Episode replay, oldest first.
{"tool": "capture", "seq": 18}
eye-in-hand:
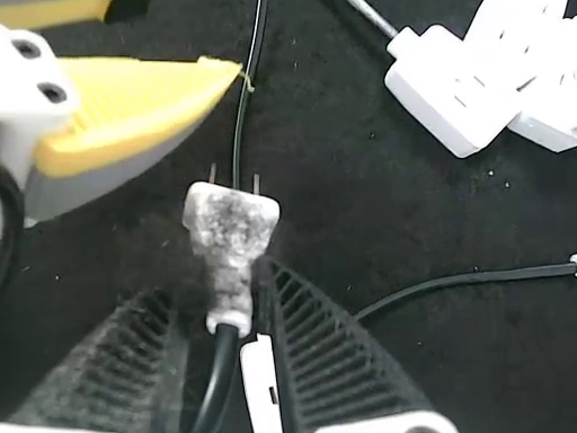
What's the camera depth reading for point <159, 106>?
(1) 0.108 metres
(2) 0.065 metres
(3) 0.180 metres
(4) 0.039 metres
1
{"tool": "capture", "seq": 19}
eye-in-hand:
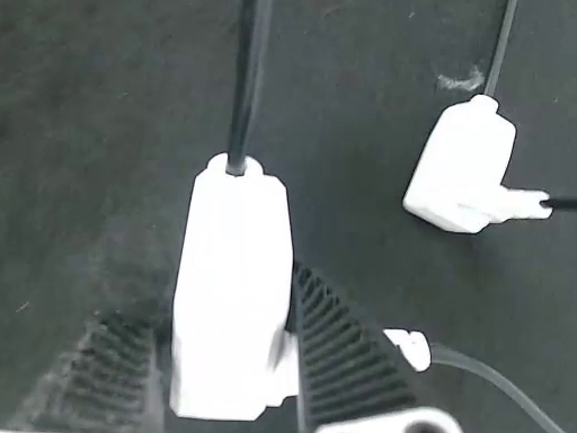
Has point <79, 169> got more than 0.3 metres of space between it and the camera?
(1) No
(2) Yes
1
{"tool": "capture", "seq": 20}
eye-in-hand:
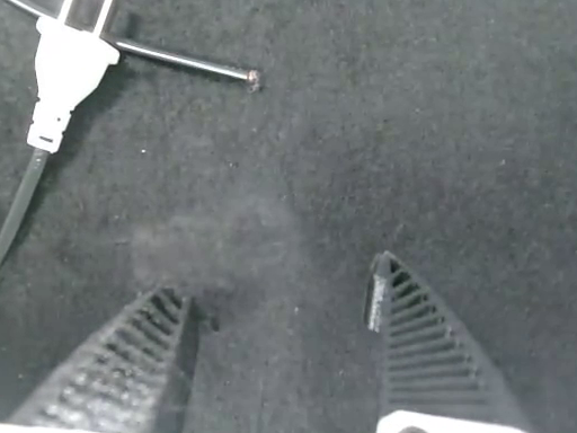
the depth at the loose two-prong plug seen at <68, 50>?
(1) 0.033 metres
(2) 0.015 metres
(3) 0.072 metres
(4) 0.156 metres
4
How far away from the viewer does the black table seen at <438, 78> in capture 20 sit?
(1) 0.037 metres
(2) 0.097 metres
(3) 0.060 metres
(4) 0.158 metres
4
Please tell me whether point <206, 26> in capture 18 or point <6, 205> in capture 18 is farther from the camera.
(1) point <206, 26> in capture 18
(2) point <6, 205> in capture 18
1
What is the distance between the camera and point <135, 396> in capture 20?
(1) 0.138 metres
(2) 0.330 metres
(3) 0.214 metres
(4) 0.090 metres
4
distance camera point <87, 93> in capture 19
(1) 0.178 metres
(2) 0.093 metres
1
